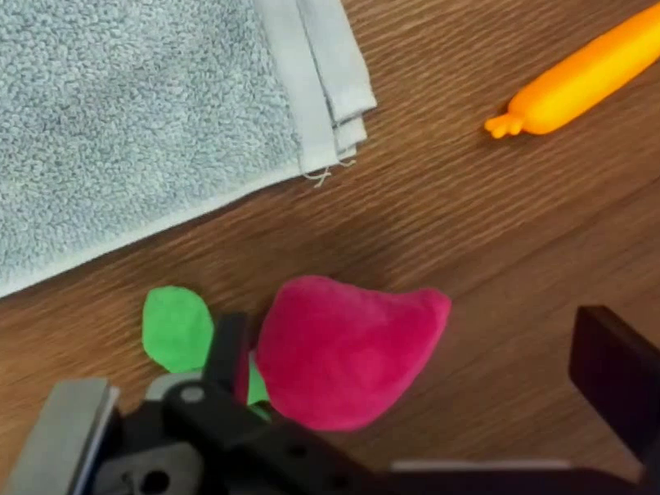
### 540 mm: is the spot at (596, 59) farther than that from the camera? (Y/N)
N

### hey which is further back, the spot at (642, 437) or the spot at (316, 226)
spot at (316, 226)

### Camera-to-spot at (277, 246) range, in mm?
239

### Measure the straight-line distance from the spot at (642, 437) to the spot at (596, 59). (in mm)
155

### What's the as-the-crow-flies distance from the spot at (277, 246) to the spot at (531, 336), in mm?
119

